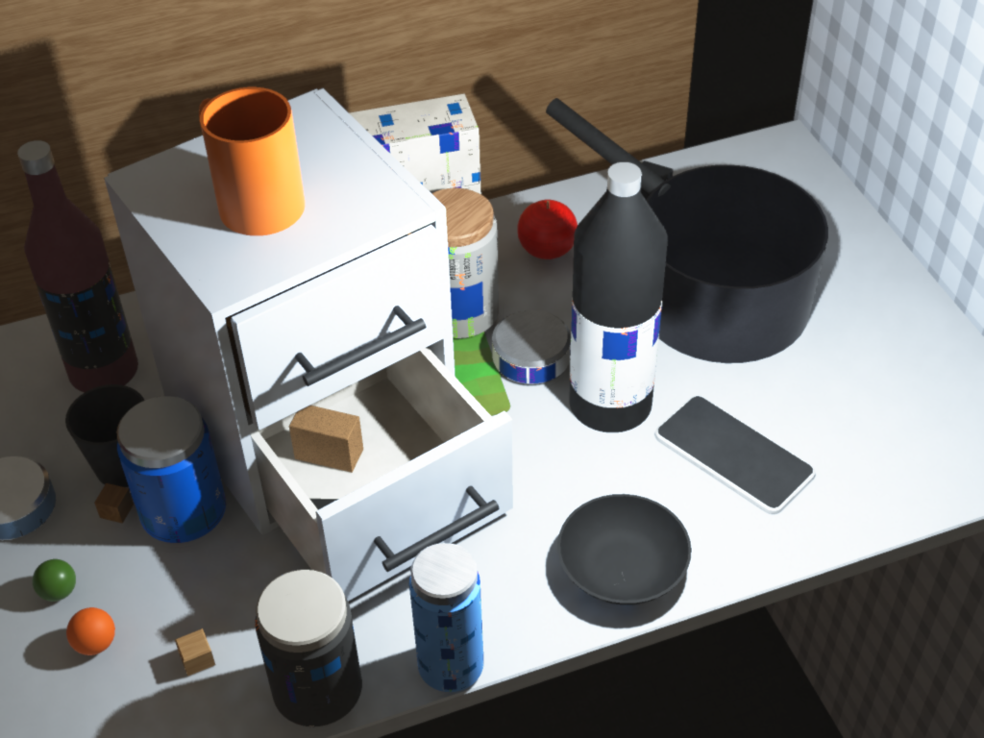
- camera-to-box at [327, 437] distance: 1.43 m
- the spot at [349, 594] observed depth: 1.35 m
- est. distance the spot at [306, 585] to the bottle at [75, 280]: 0.43 m
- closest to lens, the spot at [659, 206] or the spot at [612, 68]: the spot at [659, 206]
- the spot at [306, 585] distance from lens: 1.22 m
